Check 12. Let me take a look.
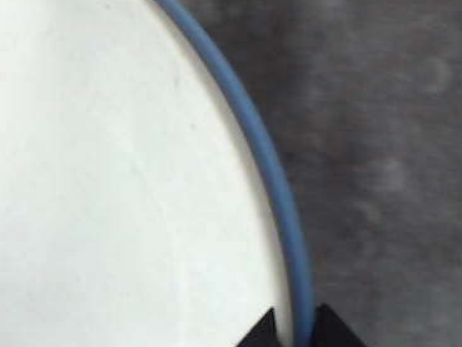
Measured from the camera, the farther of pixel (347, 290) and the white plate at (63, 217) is pixel (347, 290).
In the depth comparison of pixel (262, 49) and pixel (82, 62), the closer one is pixel (82, 62).
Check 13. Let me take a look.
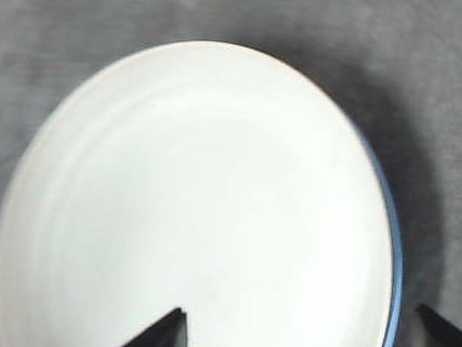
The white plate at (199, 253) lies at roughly 28 cm from the camera.
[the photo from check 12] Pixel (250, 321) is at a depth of 15 cm.
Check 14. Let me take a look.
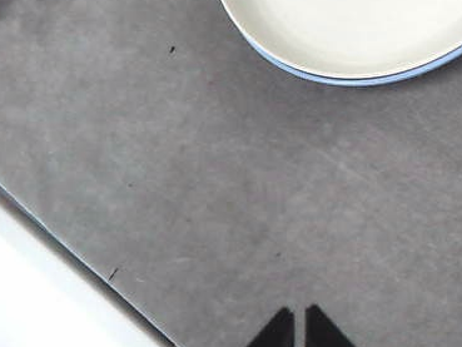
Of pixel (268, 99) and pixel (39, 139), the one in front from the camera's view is pixel (268, 99).
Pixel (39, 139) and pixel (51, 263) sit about 9 cm from each other.
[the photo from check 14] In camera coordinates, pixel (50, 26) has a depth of 46 cm.
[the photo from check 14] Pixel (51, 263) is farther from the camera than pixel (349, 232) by 8 cm.
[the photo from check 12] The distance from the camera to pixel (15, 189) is 19 cm.
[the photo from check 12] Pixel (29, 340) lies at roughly 19 cm from the camera.
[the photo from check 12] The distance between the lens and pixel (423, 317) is 20 cm.
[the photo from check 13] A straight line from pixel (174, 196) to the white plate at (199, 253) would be 3 cm long.
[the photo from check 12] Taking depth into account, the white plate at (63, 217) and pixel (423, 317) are 13 cm apart.
